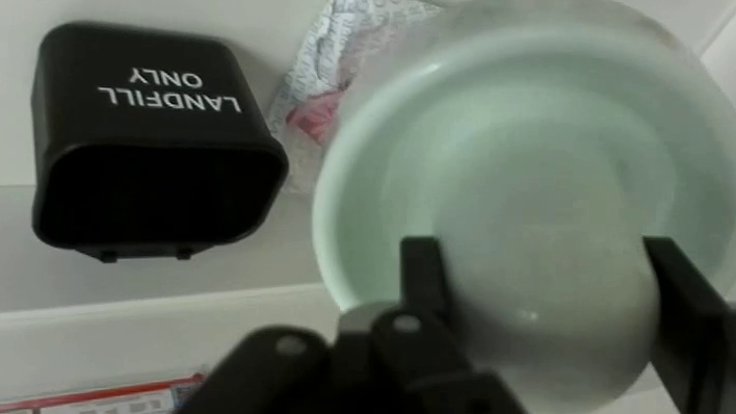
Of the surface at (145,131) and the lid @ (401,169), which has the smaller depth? The lid @ (401,169)
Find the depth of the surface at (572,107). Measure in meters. Roughly 0.163 m
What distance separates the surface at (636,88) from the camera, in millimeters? Roughly 157 mm
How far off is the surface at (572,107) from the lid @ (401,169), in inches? Roughly 1.6 in
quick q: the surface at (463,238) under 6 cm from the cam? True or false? False
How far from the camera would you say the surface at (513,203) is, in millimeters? Roughly 155 mm
